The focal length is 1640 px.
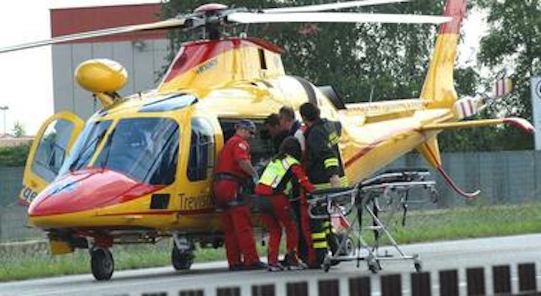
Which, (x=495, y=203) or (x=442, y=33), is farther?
(x=495, y=203)

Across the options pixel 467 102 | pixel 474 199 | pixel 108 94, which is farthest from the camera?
pixel 474 199

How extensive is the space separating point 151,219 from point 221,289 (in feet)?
39.0

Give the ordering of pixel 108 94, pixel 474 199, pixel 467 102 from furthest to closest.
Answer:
1. pixel 474 199
2. pixel 467 102
3. pixel 108 94

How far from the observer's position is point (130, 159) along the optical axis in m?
19.4

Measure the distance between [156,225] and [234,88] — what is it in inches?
96.8

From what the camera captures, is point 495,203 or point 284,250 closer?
point 284,250

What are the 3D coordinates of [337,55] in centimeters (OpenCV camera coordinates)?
(271, -375, 6669)

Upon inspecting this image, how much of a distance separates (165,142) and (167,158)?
0.22 m

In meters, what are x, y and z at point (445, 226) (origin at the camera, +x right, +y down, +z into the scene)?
(3.14, 1.41, 29.48)

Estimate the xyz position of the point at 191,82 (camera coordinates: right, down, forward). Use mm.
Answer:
(-1007, -843, 21062)

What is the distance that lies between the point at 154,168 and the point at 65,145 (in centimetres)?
482

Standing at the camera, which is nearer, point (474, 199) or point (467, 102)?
point (467, 102)

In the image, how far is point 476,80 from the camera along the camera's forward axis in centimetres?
7044

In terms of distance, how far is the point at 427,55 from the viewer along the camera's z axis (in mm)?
67000

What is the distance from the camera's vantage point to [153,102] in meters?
20.1

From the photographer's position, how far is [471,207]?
41.6m

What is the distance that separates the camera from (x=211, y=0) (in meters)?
70.2

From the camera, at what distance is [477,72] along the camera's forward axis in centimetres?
7212

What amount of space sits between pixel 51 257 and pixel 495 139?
48.9 metres

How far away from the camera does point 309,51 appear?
66.8m

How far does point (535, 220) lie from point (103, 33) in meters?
12.0

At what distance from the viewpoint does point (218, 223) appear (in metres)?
20.3
